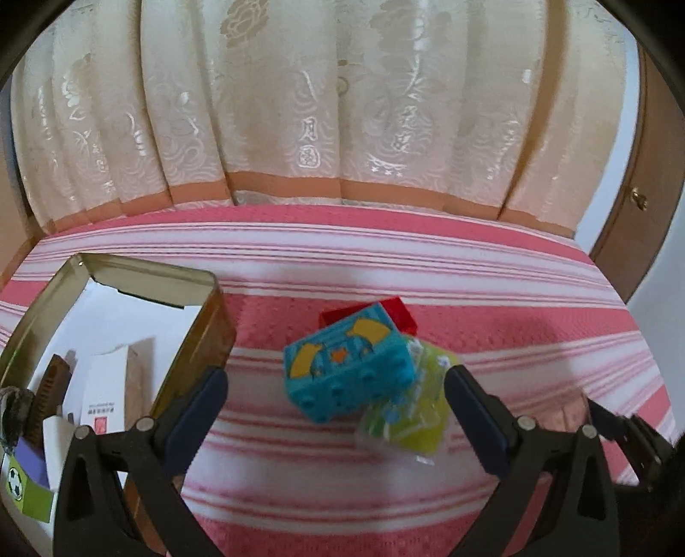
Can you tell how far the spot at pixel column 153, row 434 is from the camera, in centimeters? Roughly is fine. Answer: Roughly 6 centimeters.
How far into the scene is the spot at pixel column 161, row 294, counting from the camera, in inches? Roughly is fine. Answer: Roughly 7 inches.
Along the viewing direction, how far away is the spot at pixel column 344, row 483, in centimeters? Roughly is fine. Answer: Roughly 12 centimeters.
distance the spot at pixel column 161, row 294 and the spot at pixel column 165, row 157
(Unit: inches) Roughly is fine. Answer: Roughly 8 inches.
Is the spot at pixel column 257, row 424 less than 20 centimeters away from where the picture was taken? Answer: Yes.
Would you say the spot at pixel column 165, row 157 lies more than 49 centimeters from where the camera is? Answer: No.
